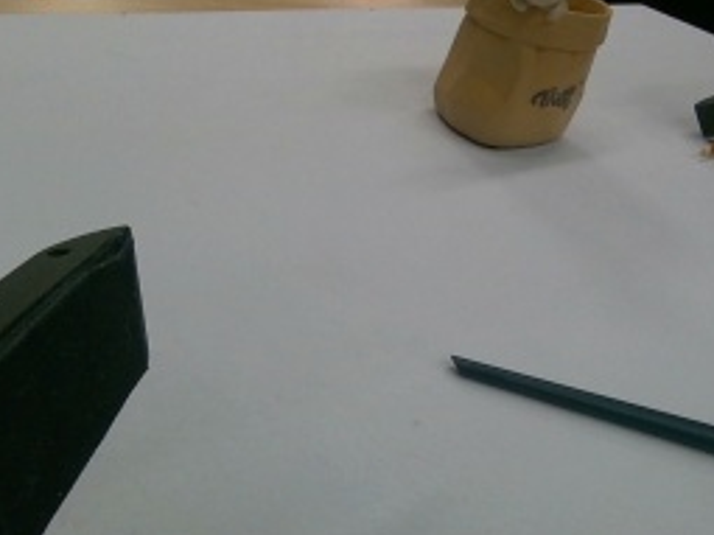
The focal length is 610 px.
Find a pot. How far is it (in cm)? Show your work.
Position in the image: (522, 63)
Opposite edges: (486, 143), (541, 8)
Size in the image = √((541 - 486)² + (143 - 8)²) = 146 px
Physical size ≈ 7.2 cm
Distance from the camera = focal length × physical size / size in the image = 610 × 7.2 / 146 = 30.1 cm
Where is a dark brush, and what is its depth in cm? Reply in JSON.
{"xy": [656, 424], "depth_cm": 19.3}
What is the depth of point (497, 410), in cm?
19.1
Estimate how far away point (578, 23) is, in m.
0.30
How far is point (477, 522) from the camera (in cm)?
16.0
